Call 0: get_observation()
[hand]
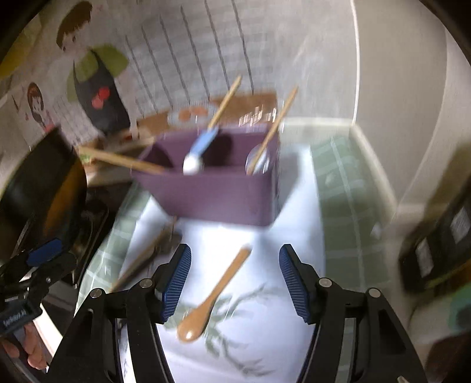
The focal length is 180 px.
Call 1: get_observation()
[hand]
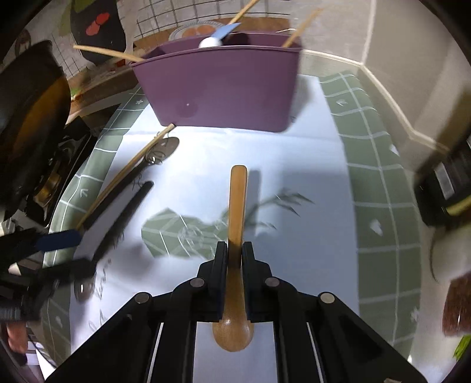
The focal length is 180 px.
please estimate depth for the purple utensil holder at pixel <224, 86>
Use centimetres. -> Close to 15.6 centimeters.
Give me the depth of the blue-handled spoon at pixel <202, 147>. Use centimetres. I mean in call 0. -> It's 19.8 centimeters away.
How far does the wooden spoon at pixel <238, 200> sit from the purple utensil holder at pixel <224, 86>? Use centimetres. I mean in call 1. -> About 11.8 centimeters.
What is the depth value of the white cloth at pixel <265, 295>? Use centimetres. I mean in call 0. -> 18.6 centimeters or so.
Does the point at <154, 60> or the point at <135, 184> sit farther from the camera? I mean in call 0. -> The point at <135, 184>.
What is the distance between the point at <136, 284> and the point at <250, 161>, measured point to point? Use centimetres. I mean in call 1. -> Close to 16.6 centimeters.
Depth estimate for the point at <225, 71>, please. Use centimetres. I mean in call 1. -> About 14.1 centimeters.
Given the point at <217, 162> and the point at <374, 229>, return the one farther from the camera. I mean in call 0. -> The point at <217, 162> lies farther out.
